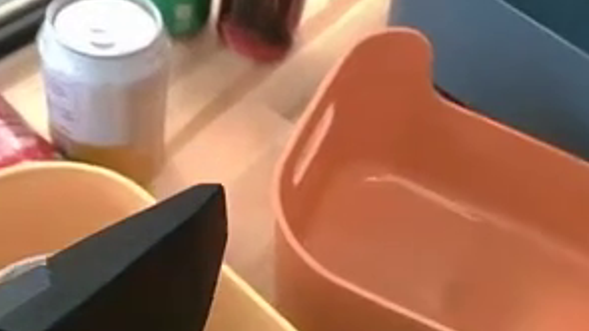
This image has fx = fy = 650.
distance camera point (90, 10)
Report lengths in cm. Estimated at 34.9 cm.
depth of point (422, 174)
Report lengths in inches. I'd estimate 18.2 in.
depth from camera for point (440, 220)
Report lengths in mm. Point (440, 220) sits about 450 mm away.
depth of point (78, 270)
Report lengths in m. Around 0.078 m.
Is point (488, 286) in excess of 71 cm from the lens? no
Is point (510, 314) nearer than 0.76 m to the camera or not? yes
